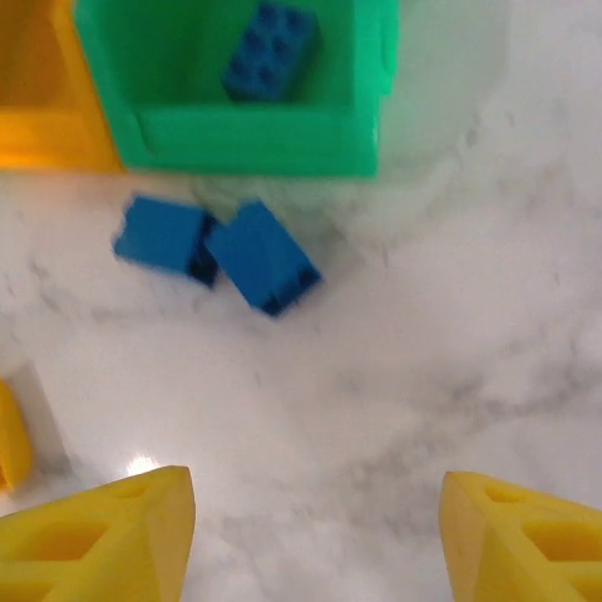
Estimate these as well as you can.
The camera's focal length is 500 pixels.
- To slip past the yellow-orange bin at pixel 4,90 without contact, should the gripper travel along the left or right part of the frame?
- right
- Suppose someone pokes the green plastic bin at pixel 157,53 so it slides left in the picture; does it go away from the centre or toward the centre of the frame?
- away from the centre
- Which side should I shove the green plastic bin at pixel 157,53 from, right or left, so it slides out of the frame across the more distant side edge?
- left
- If arms enter from the left and right edges of the photo and the nearer arm always does the grasp, should the right arm take the yellow-orange bin at pixel 4,90?
- no
